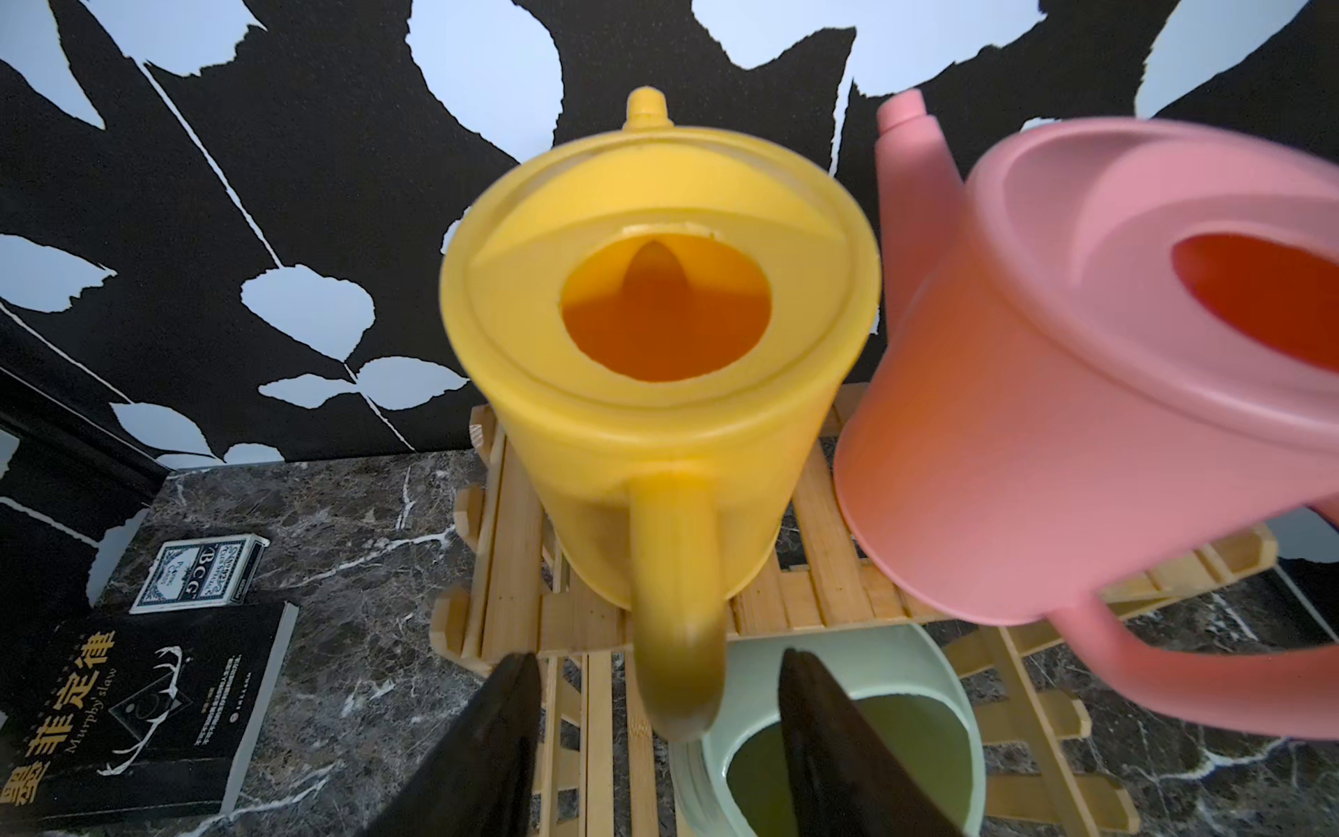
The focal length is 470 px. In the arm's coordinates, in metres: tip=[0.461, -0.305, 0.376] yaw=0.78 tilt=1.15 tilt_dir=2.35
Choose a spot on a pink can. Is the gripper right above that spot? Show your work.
Pink can: pixel (1013, 449)
Going straight down, the gripper lands at: (658, 670)
Offset right in the image ~ 0.084 m
Offset up in the image ~ 0.041 m
Image right, in the arm's axes = (cos(yaw), sin(yaw)) = (cos(0.78), sin(0.78)) = (0.711, 0.703)
Image up, in the arm's axes = (-sin(yaw), cos(yaw)) = (-0.703, 0.711)
Move = offset right * image right + offset up * image up = 0.084 * (0.711, 0.703) + 0.041 * (-0.703, 0.711) = (0.031, 0.088) m
Target = tip + move = (0.461, -0.305) + (0.031, 0.088) = (0.492, -0.217) m
Length of the move = sqrt(0.031**2 + 0.088**2) = 0.093 m
Lined up (within 0.02 m)? 0.093 >= 0.02, so no
